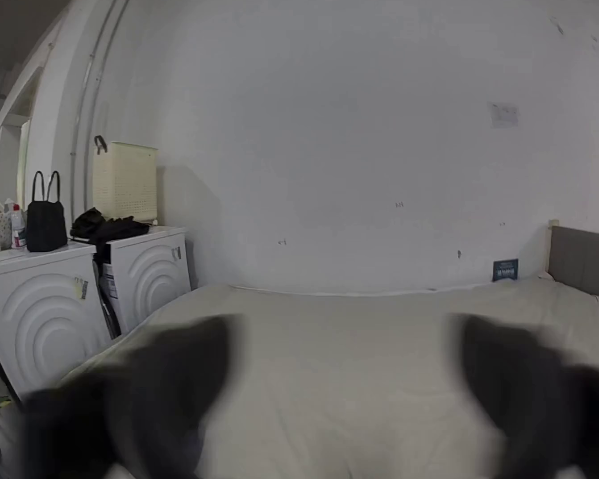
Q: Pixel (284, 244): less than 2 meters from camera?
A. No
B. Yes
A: B.
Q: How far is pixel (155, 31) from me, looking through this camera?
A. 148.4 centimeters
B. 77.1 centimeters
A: A.
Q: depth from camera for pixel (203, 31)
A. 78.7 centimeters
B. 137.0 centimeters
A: B.
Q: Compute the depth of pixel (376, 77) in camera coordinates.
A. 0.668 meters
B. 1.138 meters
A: B.
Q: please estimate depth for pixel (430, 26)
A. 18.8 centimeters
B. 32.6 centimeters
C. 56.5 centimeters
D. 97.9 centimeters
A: D.
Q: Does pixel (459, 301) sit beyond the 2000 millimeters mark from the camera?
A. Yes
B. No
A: B.
